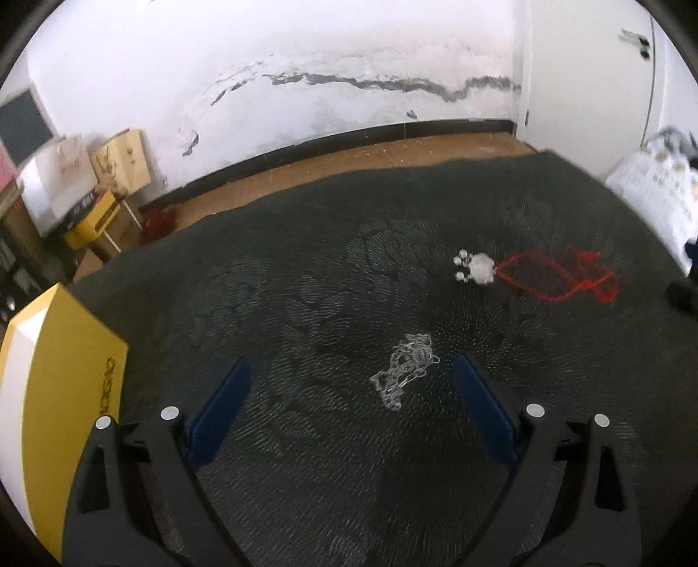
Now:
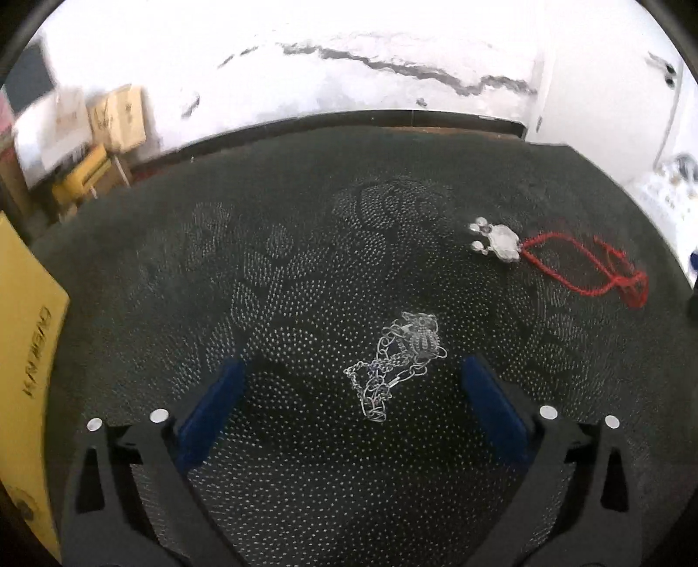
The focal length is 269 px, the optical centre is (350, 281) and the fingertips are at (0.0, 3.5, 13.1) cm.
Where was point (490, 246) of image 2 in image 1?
[470, 274]
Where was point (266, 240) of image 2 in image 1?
[300, 290]
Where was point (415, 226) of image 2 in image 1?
[411, 265]
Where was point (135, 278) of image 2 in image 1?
[192, 327]
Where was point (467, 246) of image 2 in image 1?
[452, 277]
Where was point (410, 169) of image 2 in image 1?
[405, 212]
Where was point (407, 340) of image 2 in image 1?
[410, 353]
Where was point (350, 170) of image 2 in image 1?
[356, 219]
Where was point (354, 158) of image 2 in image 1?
[358, 206]
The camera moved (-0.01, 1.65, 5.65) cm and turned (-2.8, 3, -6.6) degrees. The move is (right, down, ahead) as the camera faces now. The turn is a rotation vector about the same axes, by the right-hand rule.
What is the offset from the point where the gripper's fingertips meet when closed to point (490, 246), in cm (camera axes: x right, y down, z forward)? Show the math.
In image 1: (470, 274)
Lens distortion: too large to triangulate
Estimated depth ≈ 15.1 cm
Right of the camera ≈ 8.8 cm
Down from the camera ≈ -2.2 cm
Offset = (right, down, depth) - fingertips = (8.8, -2.2, 15.1) - (0.0, 3.5, 13.1) = (8.8, -5.7, 2.0) cm
Would the fingertips close on that exact spot? no
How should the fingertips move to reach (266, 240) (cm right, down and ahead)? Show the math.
In image 1: (300, 290)
Lens distortion: too large to triangulate
Estimated depth ≈ 16.2 cm
Right of the camera ≈ -5.3 cm
Down from the camera ≈ -2.6 cm
Offset = (right, down, depth) - fingertips = (-5.3, -2.6, 16.2) - (0.0, 3.5, 13.1) = (-5.3, -6.1, 3.1) cm
Would the fingertips close on that exact spot? no
